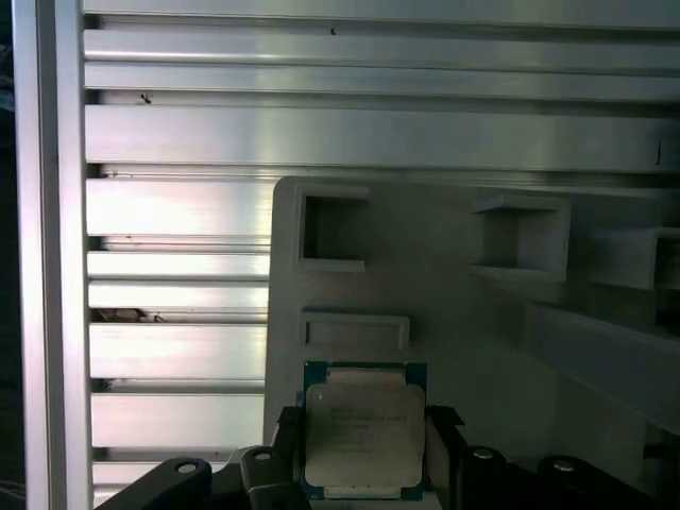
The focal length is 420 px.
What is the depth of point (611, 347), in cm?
16.2
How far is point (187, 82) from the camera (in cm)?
22.7
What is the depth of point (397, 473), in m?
0.151
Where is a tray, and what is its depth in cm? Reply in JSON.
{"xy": [446, 299], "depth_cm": 23.0}
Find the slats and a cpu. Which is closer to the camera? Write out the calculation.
Slats: at (171, 213), depth ≈ 23.1 cm
Cpu: at (363, 436), depth ≈ 15.0 cm
Comparison: 15.0 < 23.1
Closer: cpu
